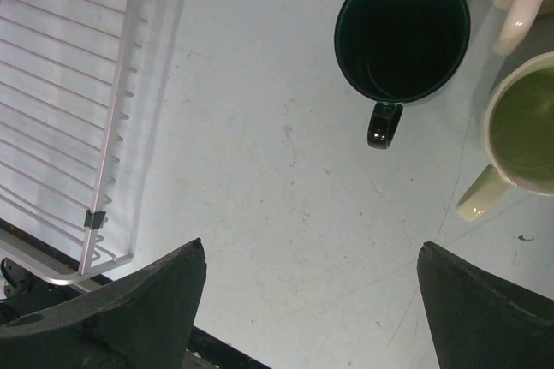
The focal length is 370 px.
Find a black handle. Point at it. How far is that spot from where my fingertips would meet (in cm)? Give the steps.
Where the fingertips would meet: pixel (310, 247), depth: about 14.9 cm
Black handle: pixel (388, 111), depth: about 26.7 cm
Ahead = object depth - fingertip depth = 26.7 - 14.9 = 11.8 cm
Right of the fingertips: about 5.5 cm
Down from the fingertips: about -8.5 cm
Distance = sqrt(ahead^2 + right^2 + down^2) = sqrt(11.8^2 + 5.5^2 + (-8.5)^2) = 15.5 cm
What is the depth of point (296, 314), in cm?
40.6
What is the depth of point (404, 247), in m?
0.35
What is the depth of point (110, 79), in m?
0.43
